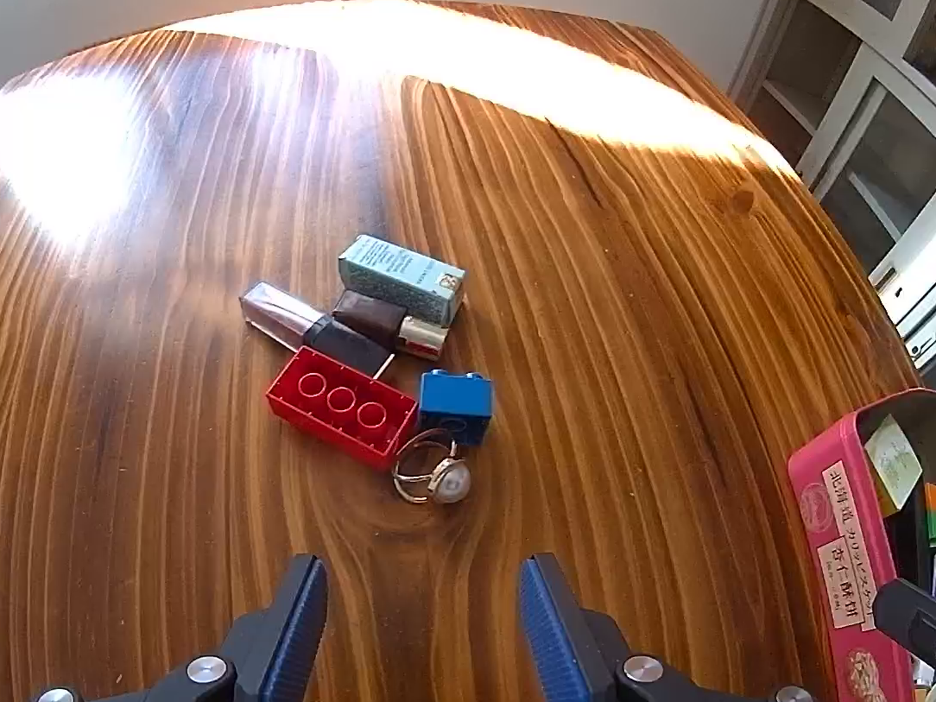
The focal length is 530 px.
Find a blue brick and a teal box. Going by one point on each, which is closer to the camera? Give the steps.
Blue brick: at (458, 405), depth ≈ 22.6 cm
Teal box: at (376, 268), depth ≈ 26.7 cm
Depths: 22.6 < 26.7
Closer: blue brick
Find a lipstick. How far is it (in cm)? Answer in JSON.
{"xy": [281, 315], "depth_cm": 25.7}
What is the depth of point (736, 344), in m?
0.29
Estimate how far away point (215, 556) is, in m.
0.22
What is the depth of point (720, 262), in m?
0.33
